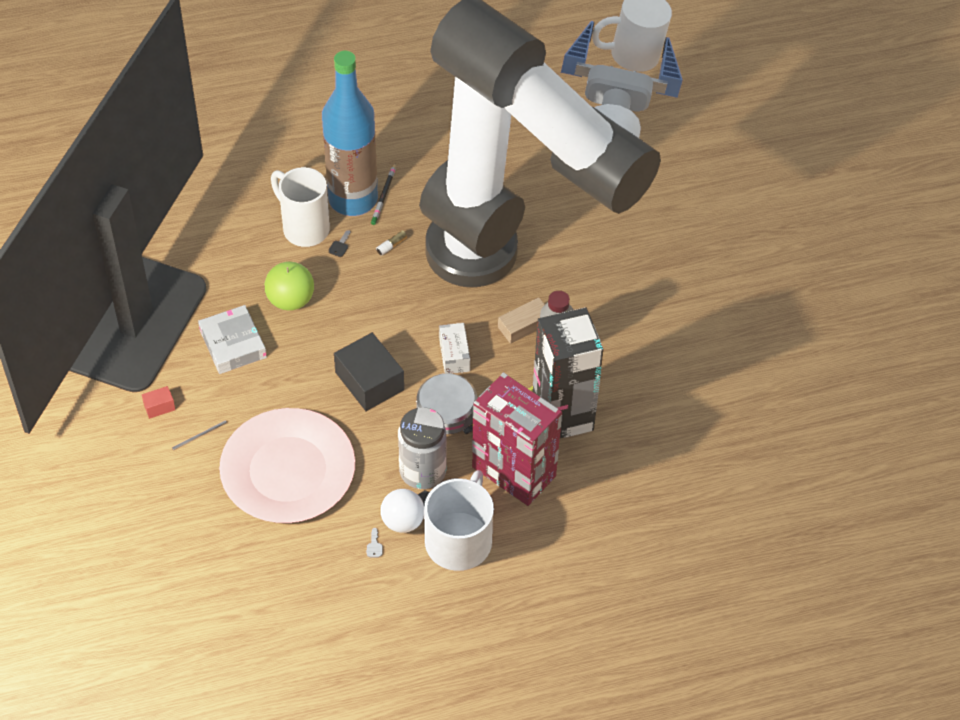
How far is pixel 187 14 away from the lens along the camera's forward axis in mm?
3160

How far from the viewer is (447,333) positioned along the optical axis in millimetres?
2755

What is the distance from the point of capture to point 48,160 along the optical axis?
9.761 feet

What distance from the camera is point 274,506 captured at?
8.584ft

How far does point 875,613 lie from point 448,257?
2.627 ft

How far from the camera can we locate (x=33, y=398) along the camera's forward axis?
2.566 m

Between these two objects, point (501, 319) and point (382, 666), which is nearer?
point (382, 666)

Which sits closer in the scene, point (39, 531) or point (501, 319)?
point (39, 531)

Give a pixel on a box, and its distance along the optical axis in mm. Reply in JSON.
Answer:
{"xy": [515, 438], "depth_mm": 2524}

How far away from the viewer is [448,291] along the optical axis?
284.2cm

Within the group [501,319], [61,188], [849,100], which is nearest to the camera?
[61,188]

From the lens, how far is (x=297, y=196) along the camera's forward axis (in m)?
2.890

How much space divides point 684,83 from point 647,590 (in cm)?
92.1

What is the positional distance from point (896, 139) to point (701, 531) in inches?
31.23

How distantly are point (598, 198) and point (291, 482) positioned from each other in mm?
577

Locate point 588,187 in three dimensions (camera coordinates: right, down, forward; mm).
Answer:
(150, -238, 2666)

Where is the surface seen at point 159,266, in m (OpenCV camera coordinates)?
(-0.473, -0.138, 2.848)

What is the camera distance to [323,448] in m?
2.675
